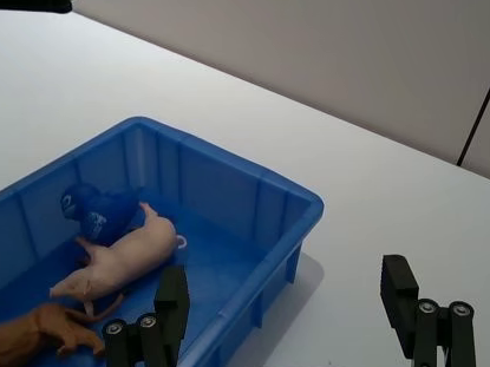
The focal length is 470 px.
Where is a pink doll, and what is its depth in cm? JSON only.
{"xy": [119, 262], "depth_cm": 31.9}
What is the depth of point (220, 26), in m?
0.602
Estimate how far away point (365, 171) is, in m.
0.477
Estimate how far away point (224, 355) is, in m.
0.279
